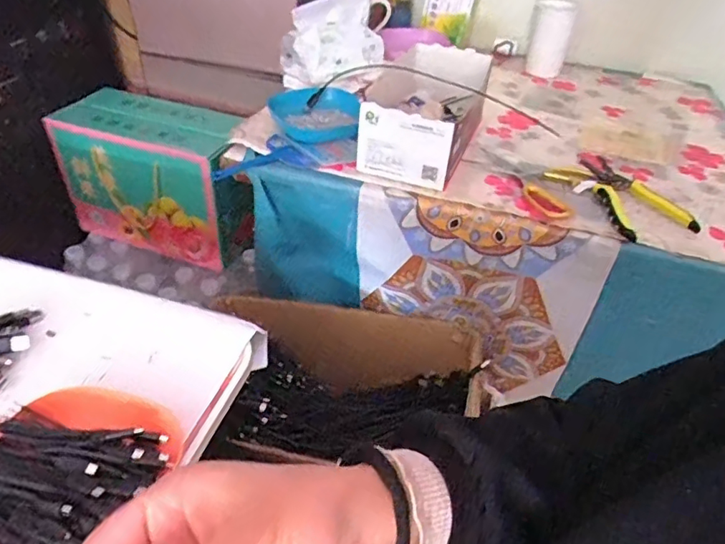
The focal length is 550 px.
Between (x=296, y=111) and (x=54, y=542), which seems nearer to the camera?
(x=54, y=542)

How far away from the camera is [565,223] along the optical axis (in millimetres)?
663

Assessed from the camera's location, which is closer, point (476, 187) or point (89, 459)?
point (89, 459)

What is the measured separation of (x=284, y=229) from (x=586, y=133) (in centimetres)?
48.7

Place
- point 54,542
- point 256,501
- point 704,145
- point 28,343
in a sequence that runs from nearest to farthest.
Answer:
point 256,501 < point 54,542 < point 28,343 < point 704,145

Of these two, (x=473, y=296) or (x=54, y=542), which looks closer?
(x=54, y=542)

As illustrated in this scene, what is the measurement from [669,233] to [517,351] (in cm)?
26.4

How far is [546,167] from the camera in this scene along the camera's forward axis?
756 mm

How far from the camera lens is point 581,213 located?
0.674m

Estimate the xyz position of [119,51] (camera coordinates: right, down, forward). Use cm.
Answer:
(-44.9, -41.0, 101.1)

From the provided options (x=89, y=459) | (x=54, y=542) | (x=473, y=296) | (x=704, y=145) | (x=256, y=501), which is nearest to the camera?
(x=256, y=501)

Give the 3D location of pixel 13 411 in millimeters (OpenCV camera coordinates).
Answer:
(-263, 105, 411)

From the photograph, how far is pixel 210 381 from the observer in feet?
1.612

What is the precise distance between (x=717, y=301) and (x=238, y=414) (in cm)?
60.1

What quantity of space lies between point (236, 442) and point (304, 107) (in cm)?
48.6

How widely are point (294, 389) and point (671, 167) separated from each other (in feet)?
2.052

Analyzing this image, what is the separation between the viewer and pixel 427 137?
0.663m

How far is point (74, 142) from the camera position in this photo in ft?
3.040

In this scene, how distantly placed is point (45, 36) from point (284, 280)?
1.879 feet

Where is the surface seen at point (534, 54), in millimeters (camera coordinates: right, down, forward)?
(338, -428, 1070)

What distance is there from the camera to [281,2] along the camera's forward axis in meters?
0.795

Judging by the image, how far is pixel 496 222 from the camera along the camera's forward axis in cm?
67.7

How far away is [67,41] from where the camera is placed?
94.3 cm
